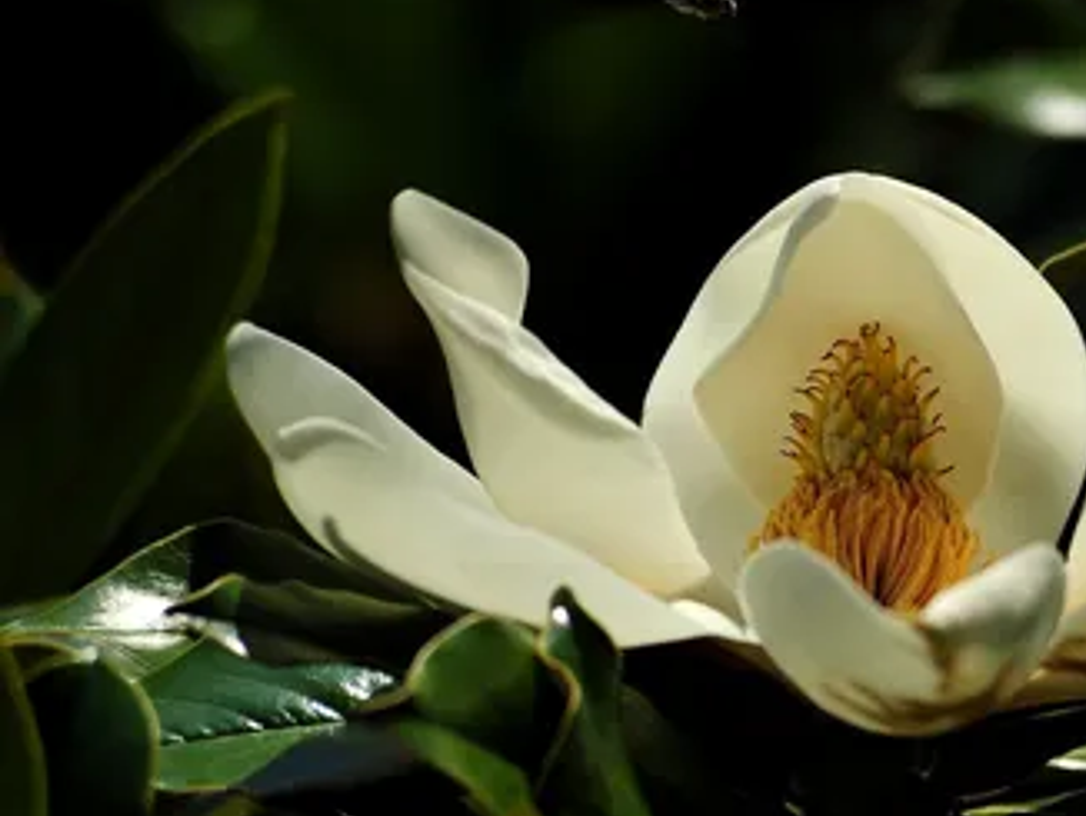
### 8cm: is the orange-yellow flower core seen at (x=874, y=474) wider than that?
No

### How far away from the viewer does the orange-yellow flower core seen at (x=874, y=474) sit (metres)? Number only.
0.834

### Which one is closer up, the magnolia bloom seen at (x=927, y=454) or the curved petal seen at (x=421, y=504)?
curved petal

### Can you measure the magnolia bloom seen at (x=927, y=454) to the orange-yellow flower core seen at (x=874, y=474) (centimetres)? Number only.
1.8

